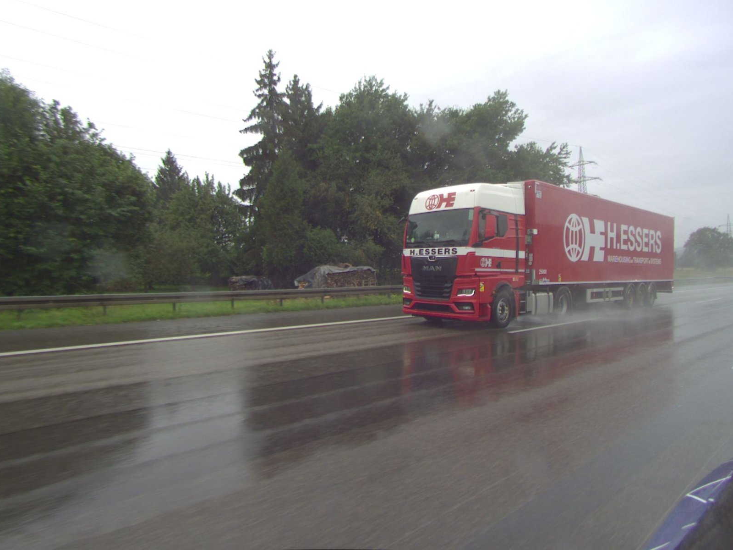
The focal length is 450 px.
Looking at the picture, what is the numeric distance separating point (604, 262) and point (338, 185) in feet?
73.7

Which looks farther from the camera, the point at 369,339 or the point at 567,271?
the point at 567,271

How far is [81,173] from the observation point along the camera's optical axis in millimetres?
16121

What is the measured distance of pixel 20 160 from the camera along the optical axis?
15.2 metres

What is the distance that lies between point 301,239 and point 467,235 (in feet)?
65.7

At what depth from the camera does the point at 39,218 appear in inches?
615

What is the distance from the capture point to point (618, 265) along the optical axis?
17412 mm

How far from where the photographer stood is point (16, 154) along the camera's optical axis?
49.4ft

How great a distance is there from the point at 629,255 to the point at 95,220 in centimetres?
2031

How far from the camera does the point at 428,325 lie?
12.5 meters

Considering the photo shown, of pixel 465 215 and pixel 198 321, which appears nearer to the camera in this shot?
pixel 198 321

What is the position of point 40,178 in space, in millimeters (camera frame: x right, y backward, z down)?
(-10746, -14287, -3080)

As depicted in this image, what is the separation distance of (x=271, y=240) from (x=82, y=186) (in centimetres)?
1538

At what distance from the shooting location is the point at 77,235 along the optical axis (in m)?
16.0

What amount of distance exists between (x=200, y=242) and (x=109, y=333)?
106 feet

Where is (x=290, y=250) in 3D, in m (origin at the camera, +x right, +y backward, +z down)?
(-5.20, -30.78, -1.60)

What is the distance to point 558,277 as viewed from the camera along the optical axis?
14193 mm

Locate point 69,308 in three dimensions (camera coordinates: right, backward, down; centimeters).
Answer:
(-844, -1240, 91)

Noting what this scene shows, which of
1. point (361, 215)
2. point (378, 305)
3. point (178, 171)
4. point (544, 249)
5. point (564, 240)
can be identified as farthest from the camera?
point (178, 171)

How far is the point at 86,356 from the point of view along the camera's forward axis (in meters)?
7.44

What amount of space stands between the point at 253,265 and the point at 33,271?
2279cm

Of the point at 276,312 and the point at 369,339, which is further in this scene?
the point at 276,312

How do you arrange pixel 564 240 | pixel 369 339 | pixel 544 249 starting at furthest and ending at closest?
pixel 564 240 → pixel 544 249 → pixel 369 339
